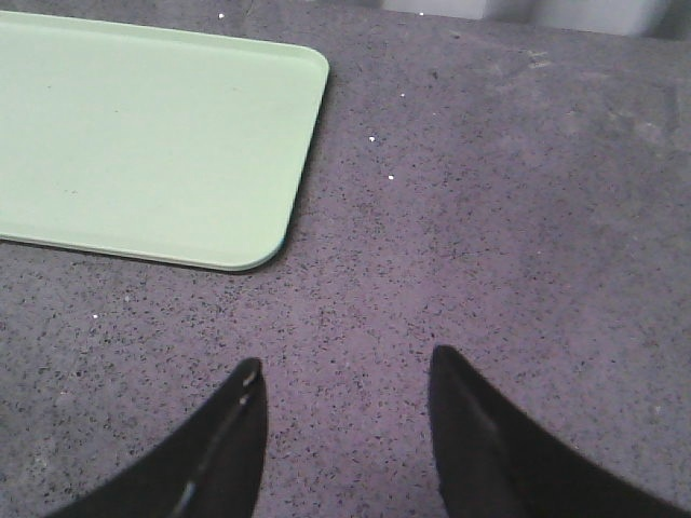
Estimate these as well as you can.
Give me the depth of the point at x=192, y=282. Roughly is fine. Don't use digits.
Three hundred fifty-nine millimetres.
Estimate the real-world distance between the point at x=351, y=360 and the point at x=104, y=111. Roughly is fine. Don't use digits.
Three hundred eight millimetres.
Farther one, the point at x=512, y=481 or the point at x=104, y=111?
The point at x=104, y=111.
